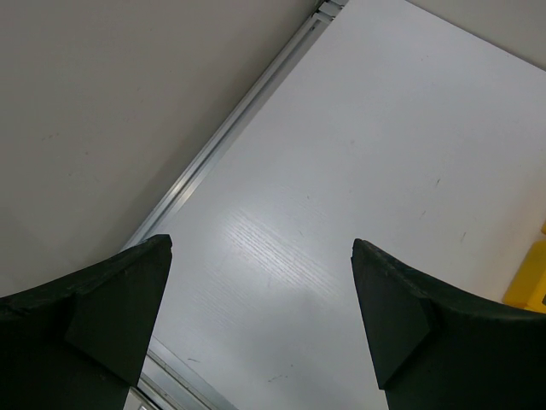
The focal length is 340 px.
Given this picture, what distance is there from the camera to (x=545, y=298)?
391mm

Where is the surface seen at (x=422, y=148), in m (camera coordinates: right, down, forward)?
(0.234, -0.094, 0.523)

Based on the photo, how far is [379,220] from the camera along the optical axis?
0.50 m

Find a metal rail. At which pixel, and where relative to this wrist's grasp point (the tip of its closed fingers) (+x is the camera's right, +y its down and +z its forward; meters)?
(222,145), offset (-0.077, -0.119, 0.399)

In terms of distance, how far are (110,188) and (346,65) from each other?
42.4cm

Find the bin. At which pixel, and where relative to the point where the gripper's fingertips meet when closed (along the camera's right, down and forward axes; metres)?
(533, 278), offset (0.333, 0.071, 0.266)

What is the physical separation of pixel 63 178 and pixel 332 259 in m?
0.36

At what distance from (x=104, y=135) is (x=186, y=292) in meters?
0.24

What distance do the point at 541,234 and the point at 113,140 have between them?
60.0cm

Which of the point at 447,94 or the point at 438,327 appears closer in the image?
the point at 438,327

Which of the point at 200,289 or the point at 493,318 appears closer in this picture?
the point at 493,318

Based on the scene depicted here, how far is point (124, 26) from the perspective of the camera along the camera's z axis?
33.8cm

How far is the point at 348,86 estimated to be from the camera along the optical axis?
55.8 centimetres

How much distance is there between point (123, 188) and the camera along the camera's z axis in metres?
0.47

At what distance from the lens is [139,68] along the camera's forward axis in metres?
0.38

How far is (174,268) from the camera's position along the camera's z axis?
501 mm

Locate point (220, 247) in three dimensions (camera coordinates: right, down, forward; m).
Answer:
(-0.079, 0.059, 0.504)

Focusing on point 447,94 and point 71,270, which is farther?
point 447,94

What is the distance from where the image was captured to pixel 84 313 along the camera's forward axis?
84 mm
